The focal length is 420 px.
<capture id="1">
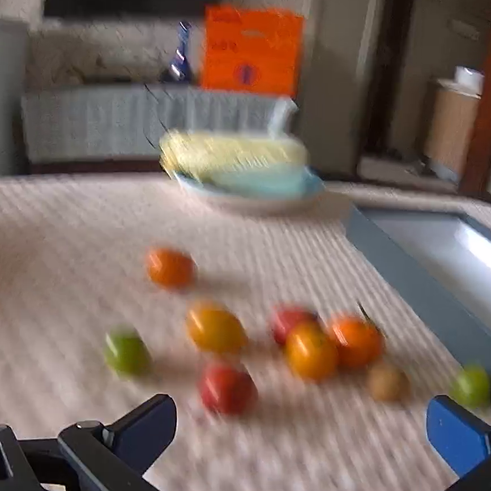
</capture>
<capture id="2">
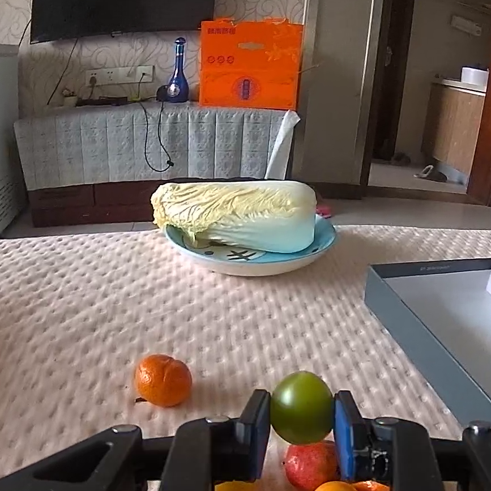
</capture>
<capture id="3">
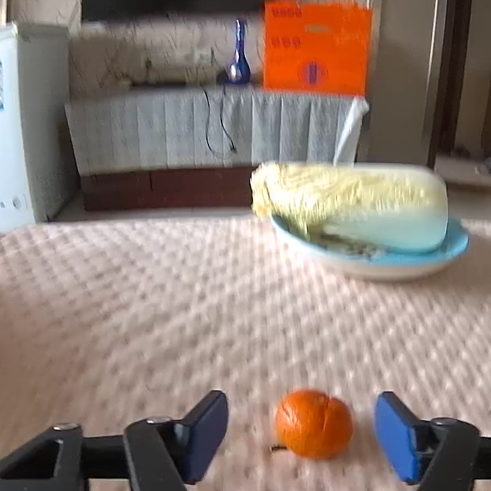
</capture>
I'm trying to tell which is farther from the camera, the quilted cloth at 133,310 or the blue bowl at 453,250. the blue bowl
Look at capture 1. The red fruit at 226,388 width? 3.3 cm
